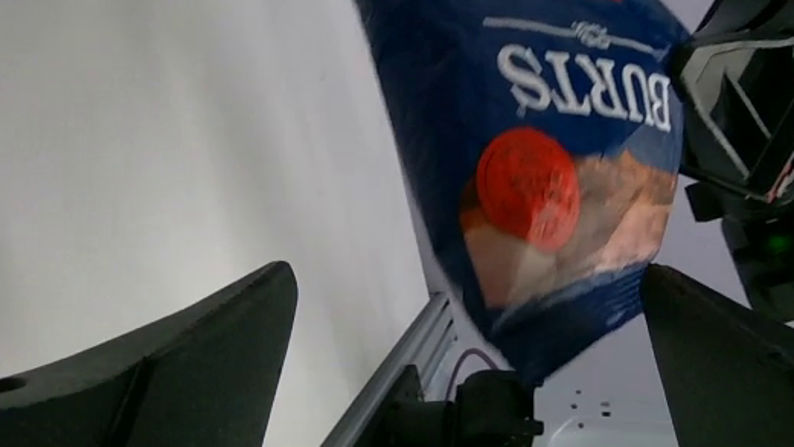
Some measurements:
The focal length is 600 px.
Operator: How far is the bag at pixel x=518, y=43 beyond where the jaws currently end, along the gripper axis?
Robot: 2.2 inches
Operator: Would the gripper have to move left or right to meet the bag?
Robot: right
